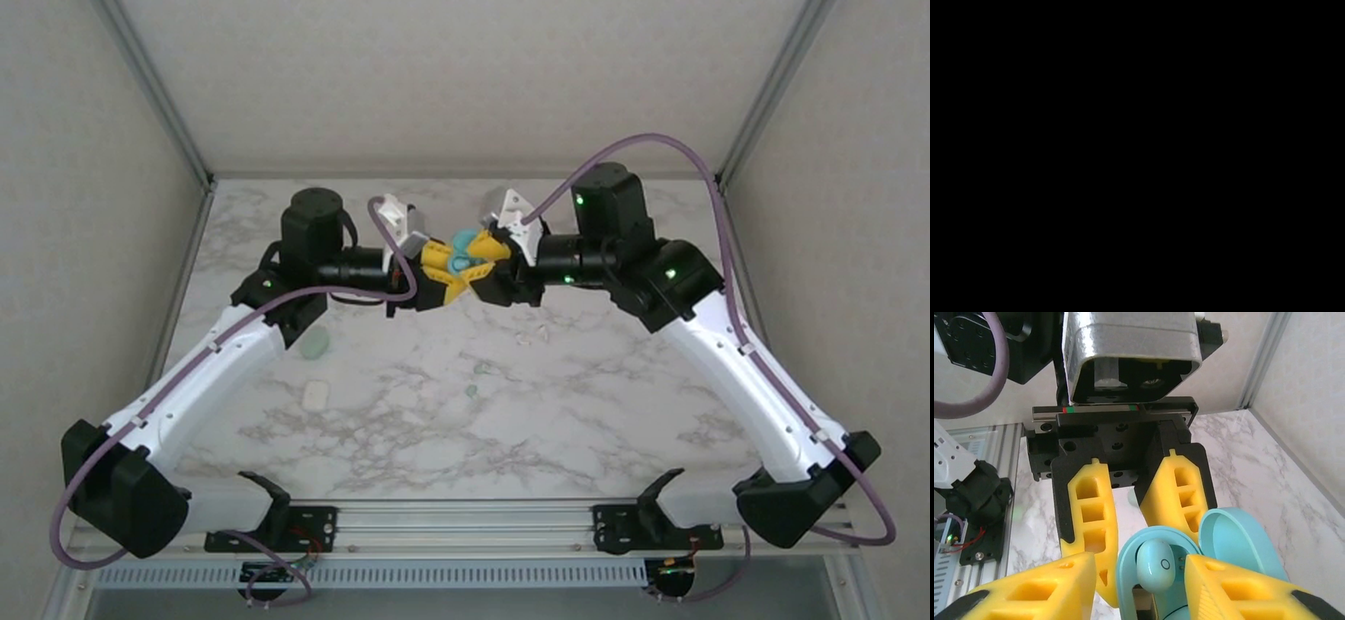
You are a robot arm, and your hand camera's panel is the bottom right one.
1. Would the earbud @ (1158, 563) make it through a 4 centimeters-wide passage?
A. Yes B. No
A
